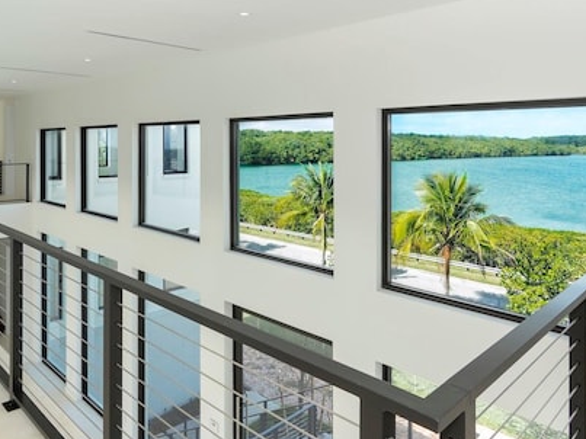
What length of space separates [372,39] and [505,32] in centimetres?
104

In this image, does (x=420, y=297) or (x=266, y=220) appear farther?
(x=266, y=220)

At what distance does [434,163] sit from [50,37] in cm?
366

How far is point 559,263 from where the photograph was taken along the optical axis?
12.9 feet

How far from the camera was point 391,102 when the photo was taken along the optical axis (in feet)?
14.1

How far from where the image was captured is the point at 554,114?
378cm

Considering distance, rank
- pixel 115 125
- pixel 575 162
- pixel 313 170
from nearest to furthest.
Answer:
pixel 575 162 < pixel 313 170 < pixel 115 125

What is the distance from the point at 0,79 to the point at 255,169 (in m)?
4.72

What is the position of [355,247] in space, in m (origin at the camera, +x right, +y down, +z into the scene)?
(0.51, 0.23, 4.64)

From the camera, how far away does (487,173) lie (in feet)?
13.9

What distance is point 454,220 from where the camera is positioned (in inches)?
175

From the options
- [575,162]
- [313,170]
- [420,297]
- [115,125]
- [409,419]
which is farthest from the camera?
[115,125]

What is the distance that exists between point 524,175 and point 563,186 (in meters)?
0.29

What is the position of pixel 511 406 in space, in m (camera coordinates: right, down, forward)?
(1.51, 1.30, 3.99)

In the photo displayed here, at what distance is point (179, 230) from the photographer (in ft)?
22.5

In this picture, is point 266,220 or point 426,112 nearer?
point 426,112

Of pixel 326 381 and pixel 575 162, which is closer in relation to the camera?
pixel 326 381

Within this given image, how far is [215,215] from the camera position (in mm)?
5995

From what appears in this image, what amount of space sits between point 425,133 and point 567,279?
57.2 inches

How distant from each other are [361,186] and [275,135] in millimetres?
1368

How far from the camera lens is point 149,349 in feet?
21.9

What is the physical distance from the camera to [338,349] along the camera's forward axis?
15.6 feet

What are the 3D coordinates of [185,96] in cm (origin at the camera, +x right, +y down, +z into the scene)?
(-127, -144, 630)
